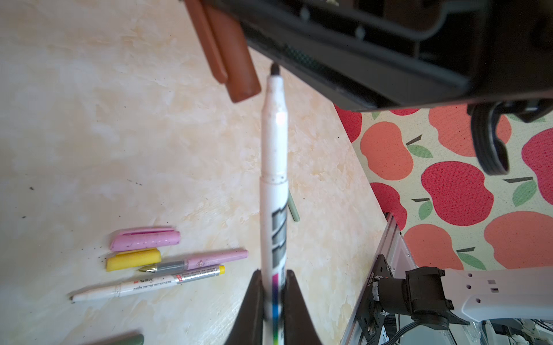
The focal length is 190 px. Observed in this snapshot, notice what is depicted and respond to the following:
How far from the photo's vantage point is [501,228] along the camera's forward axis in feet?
1.685

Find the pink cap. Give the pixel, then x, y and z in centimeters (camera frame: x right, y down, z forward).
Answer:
[145, 239], at (-12.5, 6.5, 18.9)

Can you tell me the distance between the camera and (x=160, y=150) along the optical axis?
235 millimetres

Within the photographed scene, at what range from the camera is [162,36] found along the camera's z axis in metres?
0.287

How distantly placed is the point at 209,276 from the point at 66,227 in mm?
135

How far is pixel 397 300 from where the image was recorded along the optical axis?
39.1 centimetres

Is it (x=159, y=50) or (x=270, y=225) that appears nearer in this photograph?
(x=270, y=225)

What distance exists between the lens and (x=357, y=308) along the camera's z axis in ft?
1.276

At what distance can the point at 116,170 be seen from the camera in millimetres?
200

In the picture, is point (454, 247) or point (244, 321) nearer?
point (244, 321)

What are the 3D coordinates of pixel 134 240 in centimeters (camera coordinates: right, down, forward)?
(-13.1, 6.4, 18.4)

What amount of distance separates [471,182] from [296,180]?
0.515 meters

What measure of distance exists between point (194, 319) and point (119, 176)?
16.1 cm

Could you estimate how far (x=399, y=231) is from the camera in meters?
0.667

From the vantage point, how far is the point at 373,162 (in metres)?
0.670

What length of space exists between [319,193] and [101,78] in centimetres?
39.2

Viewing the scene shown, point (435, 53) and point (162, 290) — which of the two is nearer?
point (435, 53)

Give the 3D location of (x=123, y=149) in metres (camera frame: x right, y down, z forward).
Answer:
(-0.162, -0.020, 0.210)

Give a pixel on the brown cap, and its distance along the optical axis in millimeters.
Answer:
(236,59), 60 millimeters

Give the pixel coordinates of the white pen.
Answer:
[274,167]
